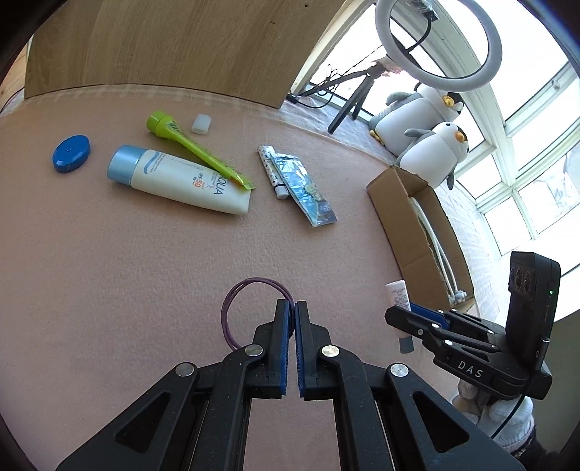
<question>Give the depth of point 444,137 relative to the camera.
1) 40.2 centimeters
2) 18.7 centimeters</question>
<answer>1</answer>
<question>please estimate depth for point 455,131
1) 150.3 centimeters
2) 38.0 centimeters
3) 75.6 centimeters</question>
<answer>2</answer>
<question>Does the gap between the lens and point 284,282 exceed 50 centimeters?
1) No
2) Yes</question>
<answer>1</answer>
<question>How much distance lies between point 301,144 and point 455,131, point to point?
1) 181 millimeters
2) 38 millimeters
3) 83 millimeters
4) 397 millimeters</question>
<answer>4</answer>
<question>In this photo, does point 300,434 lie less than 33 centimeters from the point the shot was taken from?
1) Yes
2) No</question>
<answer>1</answer>
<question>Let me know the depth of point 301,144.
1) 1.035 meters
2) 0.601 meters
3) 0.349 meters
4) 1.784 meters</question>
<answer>3</answer>
